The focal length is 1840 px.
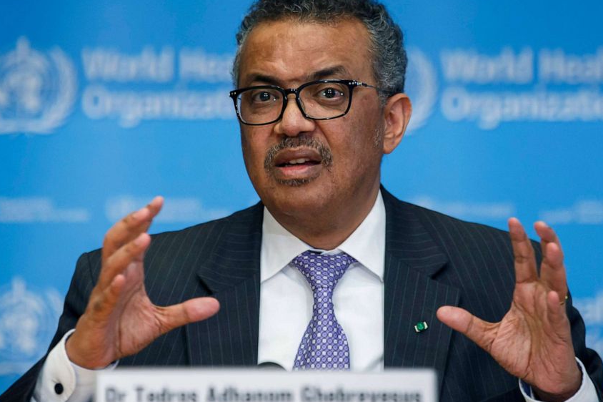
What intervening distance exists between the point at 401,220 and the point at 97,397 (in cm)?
255

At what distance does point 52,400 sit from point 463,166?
3553mm

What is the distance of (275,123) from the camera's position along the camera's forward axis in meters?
4.83

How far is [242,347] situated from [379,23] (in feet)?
3.71

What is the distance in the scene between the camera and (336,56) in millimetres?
4942

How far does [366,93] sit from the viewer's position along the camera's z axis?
5.09 metres

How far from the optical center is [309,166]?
4.83m

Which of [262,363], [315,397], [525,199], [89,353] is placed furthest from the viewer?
[525,199]

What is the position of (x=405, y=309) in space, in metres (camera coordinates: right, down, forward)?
(0.27, 0.28, 4.74)

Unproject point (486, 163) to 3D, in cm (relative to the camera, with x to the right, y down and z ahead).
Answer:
(74, -15, 731)

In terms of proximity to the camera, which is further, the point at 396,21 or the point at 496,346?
the point at 396,21

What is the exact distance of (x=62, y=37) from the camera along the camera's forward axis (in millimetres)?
7347

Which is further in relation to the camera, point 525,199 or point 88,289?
point 525,199

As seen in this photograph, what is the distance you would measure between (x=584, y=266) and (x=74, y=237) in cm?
202

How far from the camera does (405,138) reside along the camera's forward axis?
7.31 metres

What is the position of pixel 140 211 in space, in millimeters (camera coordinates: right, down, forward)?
(-323, 21, 3697)

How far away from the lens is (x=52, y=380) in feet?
13.2

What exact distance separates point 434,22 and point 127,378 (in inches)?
180

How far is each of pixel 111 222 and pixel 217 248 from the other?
7.29ft

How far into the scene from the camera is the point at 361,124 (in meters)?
5.04

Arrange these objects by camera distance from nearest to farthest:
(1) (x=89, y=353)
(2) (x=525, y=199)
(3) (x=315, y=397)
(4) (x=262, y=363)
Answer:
(3) (x=315, y=397), (1) (x=89, y=353), (4) (x=262, y=363), (2) (x=525, y=199)

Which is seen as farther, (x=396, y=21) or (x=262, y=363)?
(x=396, y=21)

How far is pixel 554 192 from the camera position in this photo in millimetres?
7246
